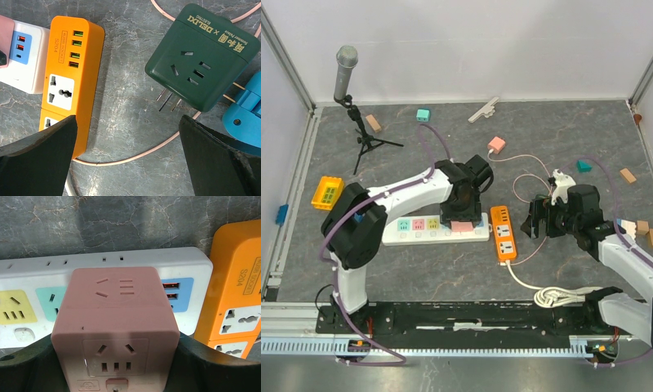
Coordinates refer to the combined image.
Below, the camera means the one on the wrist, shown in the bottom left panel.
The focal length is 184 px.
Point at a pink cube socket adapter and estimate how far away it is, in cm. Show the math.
Position in the image: (116, 336)
Edges: (52, 333), (178, 329)
Size in the image = sqrt((178 - 52)^2 + (333 - 329)^2) = 126 px
Actual size ≈ 5.7 cm
Depth = focal length * actual size / size in the image = 184 * 5.7 / 126 = 8.3 cm
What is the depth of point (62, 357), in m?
0.089
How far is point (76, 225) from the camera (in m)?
0.136
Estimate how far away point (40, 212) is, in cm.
13.0
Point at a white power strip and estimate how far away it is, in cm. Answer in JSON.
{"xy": [0, 280], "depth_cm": 12.9}
